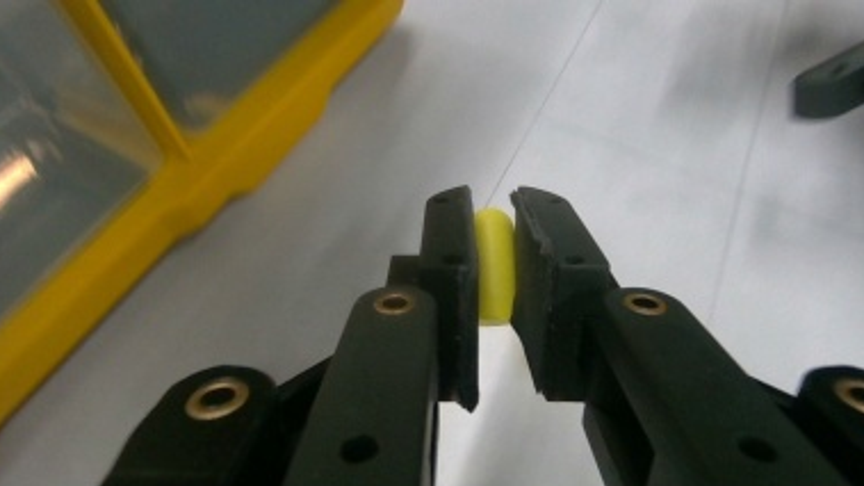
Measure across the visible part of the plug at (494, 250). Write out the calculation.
Physical size ≈ 2.7 cm
Endpoints: (494, 208), (494, 325)
Size in pixels = 325 - 208 = 117 px
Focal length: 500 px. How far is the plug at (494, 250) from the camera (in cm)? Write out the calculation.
Depth = focal length * physical size / size in pixels = 500 * 2.7 / 117 = 11.5 cm
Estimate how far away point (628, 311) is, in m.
0.08
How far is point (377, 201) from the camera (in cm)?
19.4
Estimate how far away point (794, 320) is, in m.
0.18
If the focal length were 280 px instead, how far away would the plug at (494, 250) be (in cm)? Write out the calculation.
Depth = focal length * physical size / size in pixels = 280 * 2.7 / 117 = 6.5 cm
